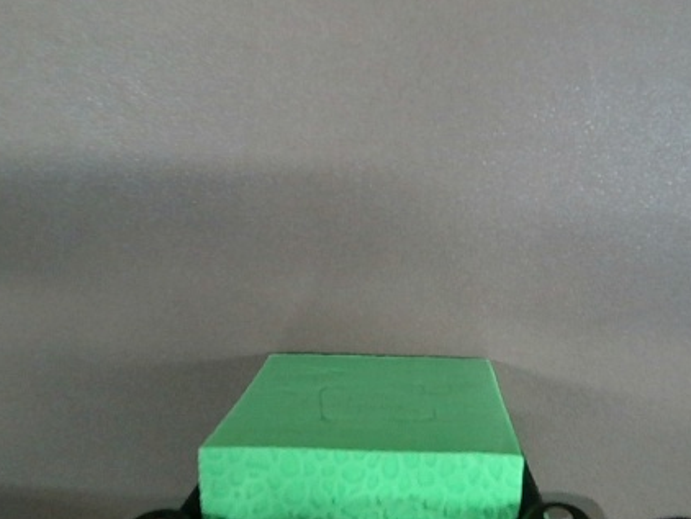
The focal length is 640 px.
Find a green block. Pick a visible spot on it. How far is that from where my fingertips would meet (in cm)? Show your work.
Where the fingertips would meet: at (373, 457), depth ≈ 16.4 cm
Green block: at (362, 477), depth ≈ 11.2 cm
Forward = object depth - fingertip depth = 11.2 - 16.4 = -5.2 cm
Right of the fingertips ≈ 0.2 cm
Down from the fingertips ≈ -1.5 cm
Distance = √(forward² + right² + down²) = √((-5.2)² + 0.2² + (-1.5)²) = 5.4 cm
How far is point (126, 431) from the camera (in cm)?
17.6
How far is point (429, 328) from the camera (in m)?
0.174
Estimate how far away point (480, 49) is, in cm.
16.8
